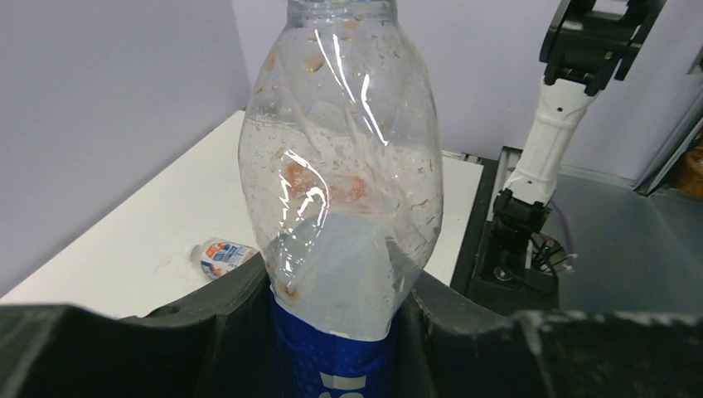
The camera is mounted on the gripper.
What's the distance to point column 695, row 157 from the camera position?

Relative to the camera, point column 695, row 157 sits at a depth of 72.9 centimeters.

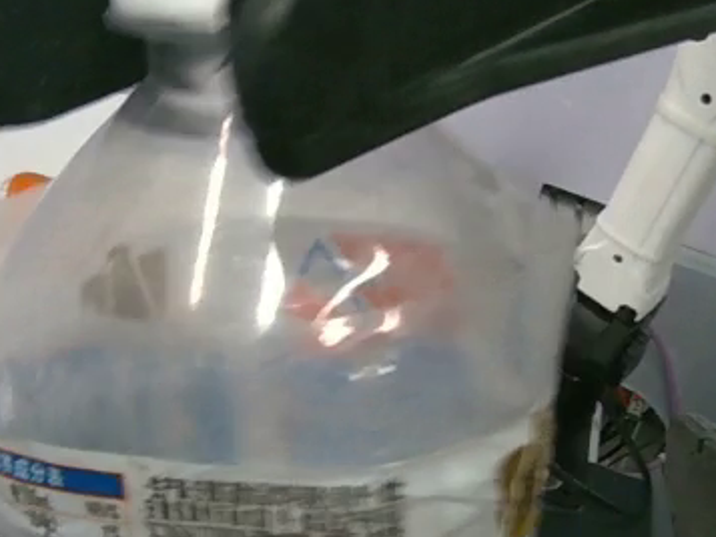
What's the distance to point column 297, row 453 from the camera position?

Relative to the camera, point column 297, row 453 sits at a depth of 7.1 centimeters.

